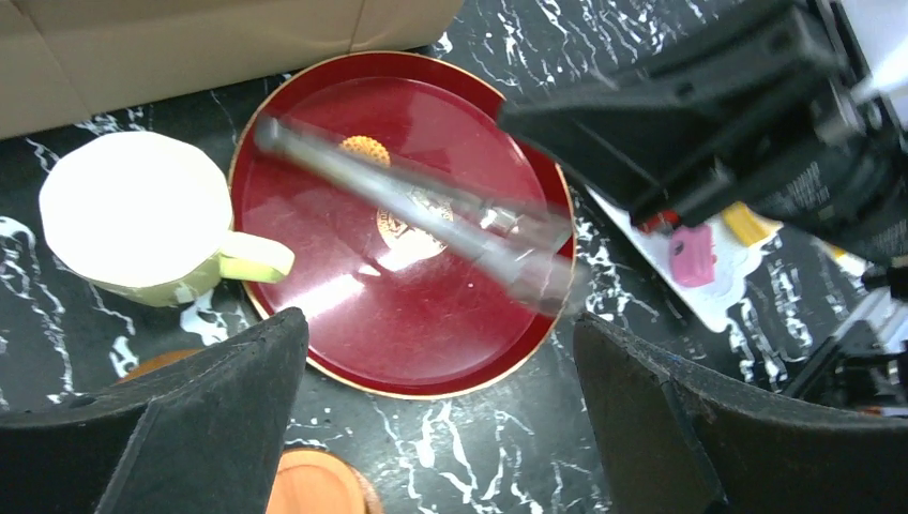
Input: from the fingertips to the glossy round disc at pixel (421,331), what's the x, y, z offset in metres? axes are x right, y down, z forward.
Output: (-0.018, 0.040, 0.235)
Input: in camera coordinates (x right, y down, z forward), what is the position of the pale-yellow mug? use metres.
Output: (-0.157, -0.032, 0.231)
